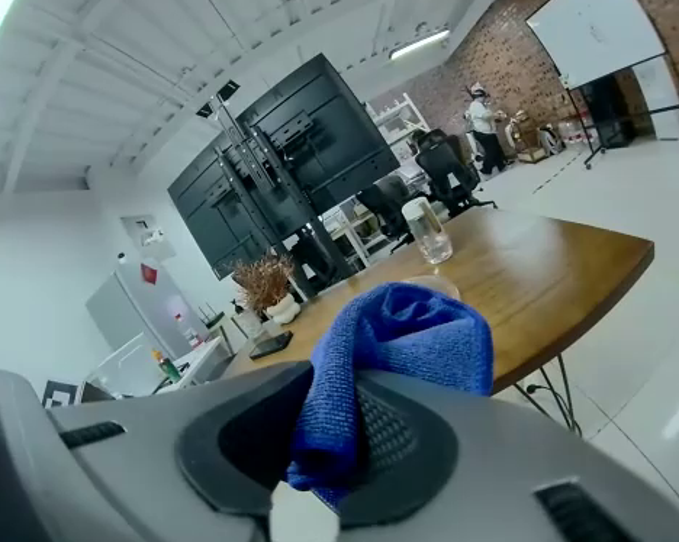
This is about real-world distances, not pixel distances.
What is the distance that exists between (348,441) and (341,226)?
262.5cm

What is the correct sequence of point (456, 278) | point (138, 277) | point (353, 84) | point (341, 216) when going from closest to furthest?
point (456, 278) → point (138, 277) → point (341, 216) → point (353, 84)

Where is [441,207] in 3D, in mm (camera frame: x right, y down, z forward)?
(1511, -908, 2994)

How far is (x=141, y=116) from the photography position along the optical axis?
1440mm

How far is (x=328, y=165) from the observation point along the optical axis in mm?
939

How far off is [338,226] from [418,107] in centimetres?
297.6

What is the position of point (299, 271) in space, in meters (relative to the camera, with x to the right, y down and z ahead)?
(-0.188, 0.004, 1.020)

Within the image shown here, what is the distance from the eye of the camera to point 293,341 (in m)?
0.615

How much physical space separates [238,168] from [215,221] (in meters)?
0.362

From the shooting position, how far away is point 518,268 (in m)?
0.326

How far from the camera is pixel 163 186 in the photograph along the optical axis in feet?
7.826

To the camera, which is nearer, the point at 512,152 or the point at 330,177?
the point at 330,177

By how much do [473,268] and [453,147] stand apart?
2358 millimetres

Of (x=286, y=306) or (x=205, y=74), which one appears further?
(x=205, y=74)

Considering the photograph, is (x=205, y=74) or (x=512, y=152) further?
(x=512, y=152)

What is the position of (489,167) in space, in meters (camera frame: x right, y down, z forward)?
(2.670, -1.772, 3.218)

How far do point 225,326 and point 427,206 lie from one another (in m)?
2.289

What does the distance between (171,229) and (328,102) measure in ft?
8.304

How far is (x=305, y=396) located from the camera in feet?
0.310

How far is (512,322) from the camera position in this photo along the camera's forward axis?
0.836ft

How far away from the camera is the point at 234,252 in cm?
115.5

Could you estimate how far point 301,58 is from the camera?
79.44 inches

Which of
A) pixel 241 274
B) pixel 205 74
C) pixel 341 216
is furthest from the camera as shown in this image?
pixel 341 216
